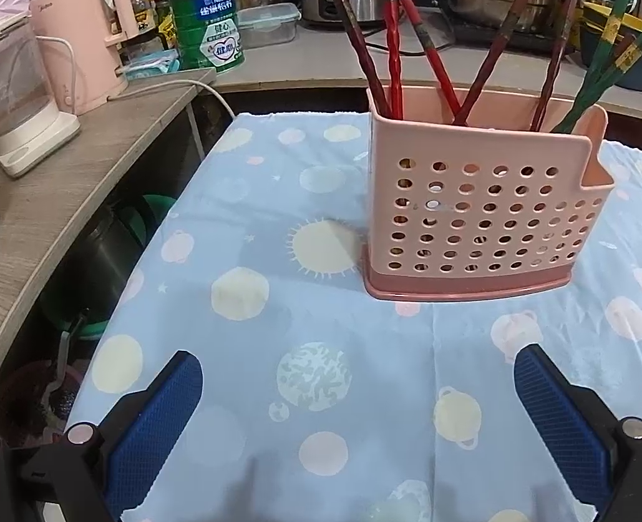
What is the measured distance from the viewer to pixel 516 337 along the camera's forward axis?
255 millimetres

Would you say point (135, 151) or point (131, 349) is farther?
point (135, 151)

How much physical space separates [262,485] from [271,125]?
427 mm

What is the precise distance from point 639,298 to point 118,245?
2.288ft

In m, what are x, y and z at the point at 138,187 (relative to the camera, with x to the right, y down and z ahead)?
(-0.378, -0.145, 0.715)

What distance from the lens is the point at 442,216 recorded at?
233mm

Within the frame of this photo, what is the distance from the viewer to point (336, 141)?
1.472ft

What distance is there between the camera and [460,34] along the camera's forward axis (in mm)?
653

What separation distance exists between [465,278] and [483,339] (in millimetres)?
48

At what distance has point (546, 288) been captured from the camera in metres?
0.28

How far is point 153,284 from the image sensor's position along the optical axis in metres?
0.32

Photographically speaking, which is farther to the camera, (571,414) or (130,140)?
(130,140)

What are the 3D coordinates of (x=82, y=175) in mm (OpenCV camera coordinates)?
(-289, -96, 387)

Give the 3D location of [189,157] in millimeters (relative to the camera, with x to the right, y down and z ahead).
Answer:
(-254, -194, 684)

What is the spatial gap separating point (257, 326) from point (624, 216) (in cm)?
40.3

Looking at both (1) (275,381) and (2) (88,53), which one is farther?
(2) (88,53)

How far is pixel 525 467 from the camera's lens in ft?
0.63

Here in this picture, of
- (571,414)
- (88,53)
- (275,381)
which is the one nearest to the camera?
(571,414)

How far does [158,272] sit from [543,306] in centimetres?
33.1

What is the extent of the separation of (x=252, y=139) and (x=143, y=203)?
298mm

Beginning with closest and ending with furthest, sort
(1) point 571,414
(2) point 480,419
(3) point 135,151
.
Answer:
(1) point 571,414 < (2) point 480,419 < (3) point 135,151

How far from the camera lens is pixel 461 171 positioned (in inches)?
8.15

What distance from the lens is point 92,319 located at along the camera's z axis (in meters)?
0.53
